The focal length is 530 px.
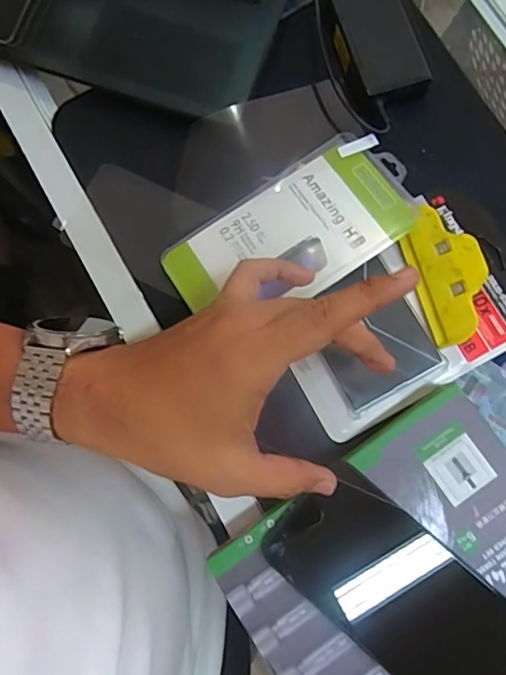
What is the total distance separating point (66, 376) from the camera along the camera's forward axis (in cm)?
26.8

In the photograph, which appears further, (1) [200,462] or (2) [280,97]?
(2) [280,97]

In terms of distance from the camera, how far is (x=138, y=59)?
39.3 centimetres

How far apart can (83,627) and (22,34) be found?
1.277 feet

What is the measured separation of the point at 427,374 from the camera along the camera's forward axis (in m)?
0.358

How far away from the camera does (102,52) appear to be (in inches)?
15.45

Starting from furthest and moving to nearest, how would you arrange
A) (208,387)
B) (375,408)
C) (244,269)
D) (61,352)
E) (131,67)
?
(131,67), (375,408), (244,269), (61,352), (208,387)

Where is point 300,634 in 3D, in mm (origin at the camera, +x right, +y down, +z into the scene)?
(28, 174, 308)

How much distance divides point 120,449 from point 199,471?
40mm

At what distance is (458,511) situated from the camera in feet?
1.039

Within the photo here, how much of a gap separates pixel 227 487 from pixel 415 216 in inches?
8.75

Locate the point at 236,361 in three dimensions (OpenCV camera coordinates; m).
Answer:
(-0.007, 0.011, 0.243)

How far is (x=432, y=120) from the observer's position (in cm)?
40.0

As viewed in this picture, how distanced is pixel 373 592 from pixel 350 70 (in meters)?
1.370

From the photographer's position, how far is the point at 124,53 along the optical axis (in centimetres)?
39.3

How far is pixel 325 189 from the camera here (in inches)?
14.68

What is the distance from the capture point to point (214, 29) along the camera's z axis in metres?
0.396

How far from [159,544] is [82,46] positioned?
352mm

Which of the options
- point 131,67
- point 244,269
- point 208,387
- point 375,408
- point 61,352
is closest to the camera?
point 208,387

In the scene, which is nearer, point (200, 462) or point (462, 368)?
point (200, 462)

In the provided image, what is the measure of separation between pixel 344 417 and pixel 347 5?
11.91 inches

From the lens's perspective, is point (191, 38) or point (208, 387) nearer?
point (208, 387)

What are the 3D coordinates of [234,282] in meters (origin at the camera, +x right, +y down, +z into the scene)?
(-0.010, -0.031, 0.302)
